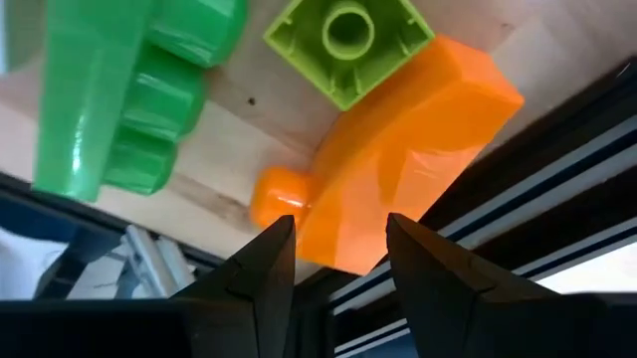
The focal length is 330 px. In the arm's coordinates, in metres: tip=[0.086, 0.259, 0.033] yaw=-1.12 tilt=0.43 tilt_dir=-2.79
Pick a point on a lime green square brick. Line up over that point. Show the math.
Lime green square brick: pixel (347, 40)
Where the gripper would land: (347, 205)
Error right in the picture ≈ -0.004 m
Error up in the picture ≈ 0.054 m
Picture right, in the arm's axes = (cos(yaw), sin(yaw)) = (cos(-1.12), sin(-1.12)) = (0.436, -0.900)
Picture up, in the arm's axes = (-sin(yaw), cos(yaw)) = (0.900, 0.436)
Move = error right * picture right + error up * picture up = -0.004 * (0.436, -0.900) + 0.054 * (0.900, 0.436) = (0.047, 0.027) m
Target = tip + move = (0.086, 0.259) + (0.047, 0.027) = (0.133, 0.286) m
Distance to move = sqrt(0.047^2 + 0.027^2) = 0.054 m
Already lined up (within 0.02 m)? 0.054 >= 0.02, so no
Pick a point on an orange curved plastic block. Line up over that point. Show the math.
Orange curved plastic block: pixel (399, 170)
Where the gripper would land: (347, 205)
Error right in the picture ≈ 0.015 m
Error up in the picture ≈ 0.018 m
Picture right, in the arm's axes = (cos(yaw), sin(yaw)) = (cos(-1.12), sin(-1.12)) = (0.436, -0.900)
Picture up, in the arm's axes = (-sin(yaw), cos(yaw)) = (0.900, 0.436)
Move = error right * picture right + error up * picture up = 0.015 * (0.436, -0.900) + 0.018 * (0.900, 0.436) = (0.023, -0.006) m
Target = tip + move = (0.086, 0.259) + (0.023, -0.006) = (0.109, 0.253) m
Distance to move = sqrt(0.023^2 + (-0.006)^2) = 0.024 m
Already lined up (within 0.02 m)? 0.024 >= 0.02, so no
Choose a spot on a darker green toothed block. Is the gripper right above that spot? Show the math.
Darker green toothed block: pixel (118, 89)
Where the gripper would land: (347, 205)
Error right in the picture ≈ -0.066 m
Error up in the picture ≈ 0.044 m
Picture right, in the arm's axes = (cos(yaw), sin(yaw)) = (cos(-1.12), sin(-1.12)) = (0.436, -0.900)
Picture up, in the arm's axes = (-sin(yaw), cos(yaw)) = (0.900, 0.436)
Move = error right * picture right + error up * picture up = -0.066 * (0.436, -0.900) + 0.044 * (0.900, 0.436) = (0.011, 0.079) m
Target = tip + move = (0.086, 0.259) + (0.011, 0.079) = (0.097, 0.338) m
Distance to move = sqrt(0.011^2 + 0.079^2) = 0.080 m
Lined up (within 0.02 m)? 0.080 >= 0.02, so no
